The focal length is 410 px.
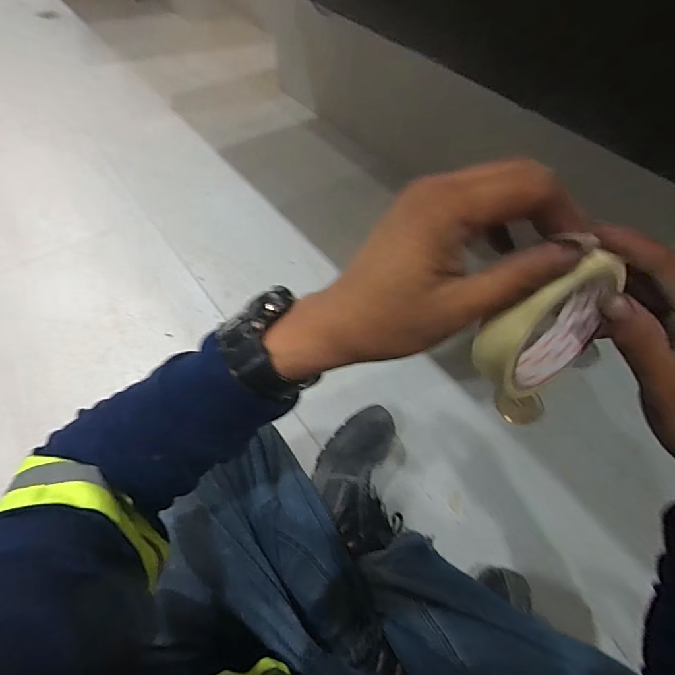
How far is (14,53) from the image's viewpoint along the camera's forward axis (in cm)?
182.2

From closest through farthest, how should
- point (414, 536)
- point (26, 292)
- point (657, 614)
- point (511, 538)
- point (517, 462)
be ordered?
point (657, 614) → point (414, 536) → point (511, 538) → point (517, 462) → point (26, 292)

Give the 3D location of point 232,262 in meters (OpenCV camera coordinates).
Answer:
(-0.278, -0.199, 1.077)

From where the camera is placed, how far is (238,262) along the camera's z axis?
1.075 meters

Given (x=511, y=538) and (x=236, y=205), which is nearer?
(x=511, y=538)

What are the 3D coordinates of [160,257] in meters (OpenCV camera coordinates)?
(-0.462, -0.209, 1.064)

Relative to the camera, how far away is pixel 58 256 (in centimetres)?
106.9

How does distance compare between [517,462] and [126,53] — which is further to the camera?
[126,53]

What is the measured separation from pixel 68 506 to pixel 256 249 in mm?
905

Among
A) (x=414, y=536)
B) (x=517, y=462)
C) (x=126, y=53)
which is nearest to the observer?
(x=414, y=536)

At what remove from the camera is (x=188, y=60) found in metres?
1.833

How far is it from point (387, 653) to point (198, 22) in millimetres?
2754

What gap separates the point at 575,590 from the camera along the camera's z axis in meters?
0.641

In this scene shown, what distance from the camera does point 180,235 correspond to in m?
1.111

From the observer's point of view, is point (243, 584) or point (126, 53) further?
point (126, 53)

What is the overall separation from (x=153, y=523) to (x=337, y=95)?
4.527ft

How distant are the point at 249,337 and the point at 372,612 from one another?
464mm

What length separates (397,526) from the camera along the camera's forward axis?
670 millimetres

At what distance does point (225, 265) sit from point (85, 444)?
2.788 ft

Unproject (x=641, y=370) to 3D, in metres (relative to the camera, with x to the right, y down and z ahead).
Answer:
(0.168, 0.018, 0.225)

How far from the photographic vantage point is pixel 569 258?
18.8 centimetres

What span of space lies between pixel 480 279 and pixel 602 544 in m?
0.741

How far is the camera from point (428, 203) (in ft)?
0.580
